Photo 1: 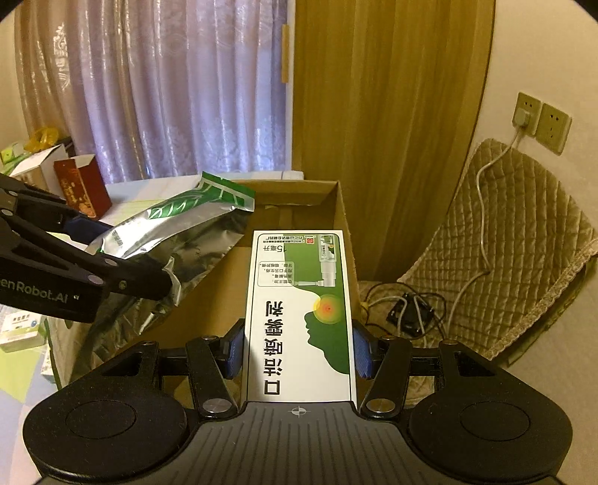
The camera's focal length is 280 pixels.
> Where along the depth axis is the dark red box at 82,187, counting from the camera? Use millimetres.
roughly 469 mm
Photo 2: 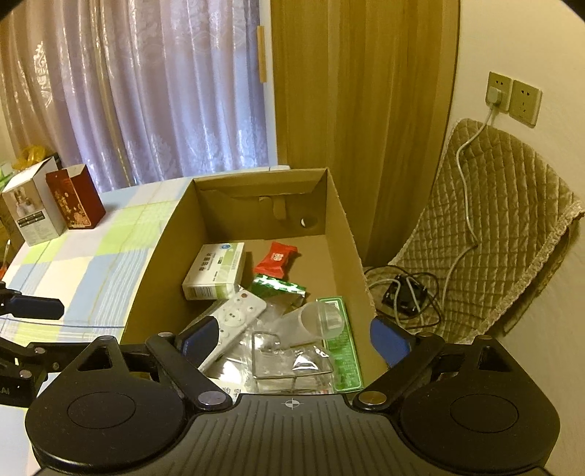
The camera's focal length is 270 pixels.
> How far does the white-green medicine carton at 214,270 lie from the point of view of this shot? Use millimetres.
roughly 358 mm
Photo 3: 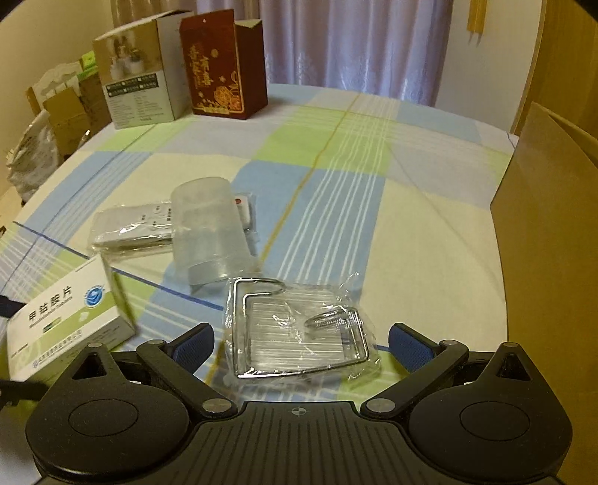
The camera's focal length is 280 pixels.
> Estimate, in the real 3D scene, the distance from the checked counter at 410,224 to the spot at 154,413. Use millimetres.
roughly 230 mm
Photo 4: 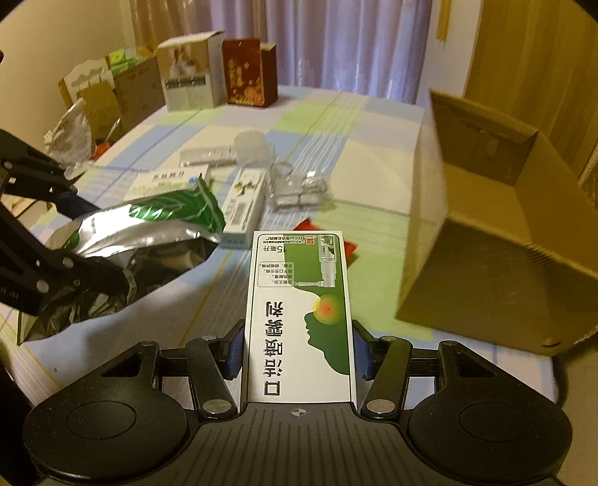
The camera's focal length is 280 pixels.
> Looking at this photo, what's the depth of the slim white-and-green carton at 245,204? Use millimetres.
roughly 316 mm
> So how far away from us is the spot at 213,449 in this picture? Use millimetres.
roughly 44 mm
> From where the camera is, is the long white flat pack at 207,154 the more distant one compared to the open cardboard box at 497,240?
yep
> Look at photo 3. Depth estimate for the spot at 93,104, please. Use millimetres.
roughly 719 mm
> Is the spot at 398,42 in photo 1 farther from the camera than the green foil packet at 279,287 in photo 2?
yep
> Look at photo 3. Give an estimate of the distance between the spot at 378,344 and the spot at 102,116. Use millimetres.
roughly 1190 mm
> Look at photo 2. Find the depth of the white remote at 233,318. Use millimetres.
roughly 282 mm
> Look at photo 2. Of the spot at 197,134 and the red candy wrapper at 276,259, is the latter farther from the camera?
nope
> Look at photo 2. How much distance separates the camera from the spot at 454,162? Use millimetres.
roughly 574 mm
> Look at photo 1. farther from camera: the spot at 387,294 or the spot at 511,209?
the spot at 387,294
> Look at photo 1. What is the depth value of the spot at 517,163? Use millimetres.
roughly 425 mm
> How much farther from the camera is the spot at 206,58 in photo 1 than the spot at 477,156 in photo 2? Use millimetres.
589 mm
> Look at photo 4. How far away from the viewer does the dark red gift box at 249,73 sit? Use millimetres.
roughly 493 mm
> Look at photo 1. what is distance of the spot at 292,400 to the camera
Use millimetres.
roughly 105 mm
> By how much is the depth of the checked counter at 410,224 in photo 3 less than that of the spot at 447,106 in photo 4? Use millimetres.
119 mm
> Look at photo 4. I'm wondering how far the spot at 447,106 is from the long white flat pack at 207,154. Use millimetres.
roughly 388 mm
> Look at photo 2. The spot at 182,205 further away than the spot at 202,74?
nope
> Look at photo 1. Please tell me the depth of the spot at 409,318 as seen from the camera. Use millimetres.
roughly 723 mm
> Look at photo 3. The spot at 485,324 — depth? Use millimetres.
roughly 165 mm
